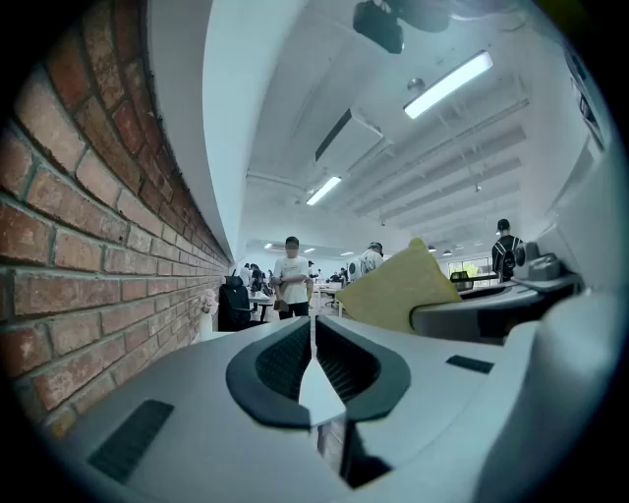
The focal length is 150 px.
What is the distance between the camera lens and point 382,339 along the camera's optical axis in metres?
0.067

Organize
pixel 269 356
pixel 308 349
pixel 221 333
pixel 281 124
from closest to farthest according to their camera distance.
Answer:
pixel 269 356, pixel 308 349, pixel 221 333, pixel 281 124

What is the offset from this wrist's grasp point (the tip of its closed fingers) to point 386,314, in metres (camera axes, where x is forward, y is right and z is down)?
(0.020, 0.063, 0.011)

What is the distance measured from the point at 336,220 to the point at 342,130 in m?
3.186

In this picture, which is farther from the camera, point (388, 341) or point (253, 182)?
point (253, 182)

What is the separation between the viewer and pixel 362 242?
188.90 inches

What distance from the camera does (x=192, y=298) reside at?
650 millimetres

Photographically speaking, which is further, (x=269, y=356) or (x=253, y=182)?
(x=253, y=182)

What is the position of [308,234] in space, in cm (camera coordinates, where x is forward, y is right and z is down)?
(414.2, -16.7, -43.5)

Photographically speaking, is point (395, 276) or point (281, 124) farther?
point (281, 124)

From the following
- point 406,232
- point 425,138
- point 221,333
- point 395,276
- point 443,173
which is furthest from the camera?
point 406,232

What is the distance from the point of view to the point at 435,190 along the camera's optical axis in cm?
325.1

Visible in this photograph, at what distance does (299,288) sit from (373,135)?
217.0 cm

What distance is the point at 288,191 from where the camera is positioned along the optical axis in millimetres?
3050

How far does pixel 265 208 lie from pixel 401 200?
12.980 ft

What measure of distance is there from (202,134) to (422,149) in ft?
11.158

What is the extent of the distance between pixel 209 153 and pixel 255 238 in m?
3.413

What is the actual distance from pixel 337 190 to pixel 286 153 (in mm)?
1814

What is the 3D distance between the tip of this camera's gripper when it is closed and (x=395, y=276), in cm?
7.7

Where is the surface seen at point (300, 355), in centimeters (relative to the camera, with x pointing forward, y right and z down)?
(8.8, -0.9, 7.2)

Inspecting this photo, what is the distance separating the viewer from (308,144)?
2037mm

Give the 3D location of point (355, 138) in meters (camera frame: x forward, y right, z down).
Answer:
(1.531, 0.509, -1.380)

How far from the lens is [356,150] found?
5.675 ft

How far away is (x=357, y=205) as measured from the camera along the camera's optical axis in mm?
4364

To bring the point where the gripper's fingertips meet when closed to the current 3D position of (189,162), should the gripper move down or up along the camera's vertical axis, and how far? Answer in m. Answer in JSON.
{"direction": "up", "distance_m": 0.292}

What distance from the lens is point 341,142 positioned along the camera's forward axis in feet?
5.314

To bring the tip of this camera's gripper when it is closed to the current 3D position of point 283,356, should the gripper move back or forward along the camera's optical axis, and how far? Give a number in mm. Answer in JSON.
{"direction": "back", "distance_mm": 38}
